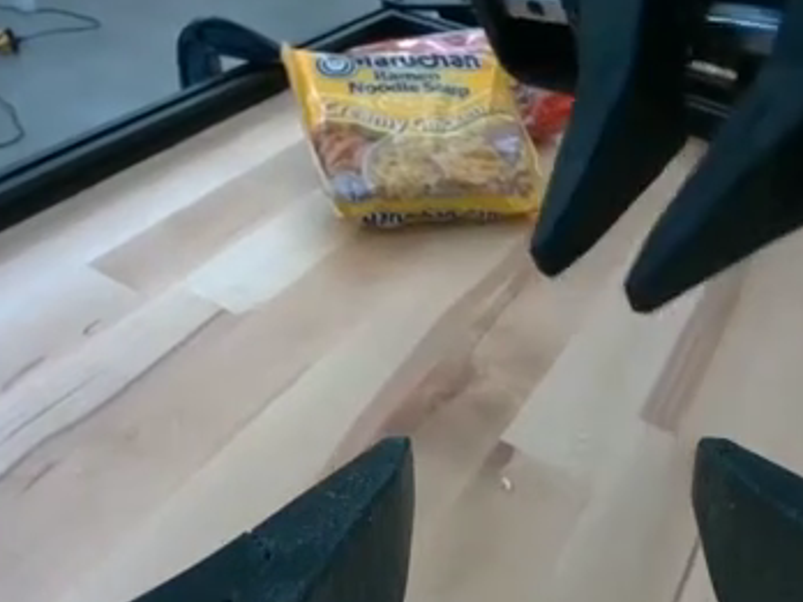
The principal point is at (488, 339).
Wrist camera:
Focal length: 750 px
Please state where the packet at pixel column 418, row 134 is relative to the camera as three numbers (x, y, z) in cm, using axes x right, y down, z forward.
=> (-3.7, -11.0, 40.2)
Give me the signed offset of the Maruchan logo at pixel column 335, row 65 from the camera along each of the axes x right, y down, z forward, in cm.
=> (-8.4, -15.1, 41.2)
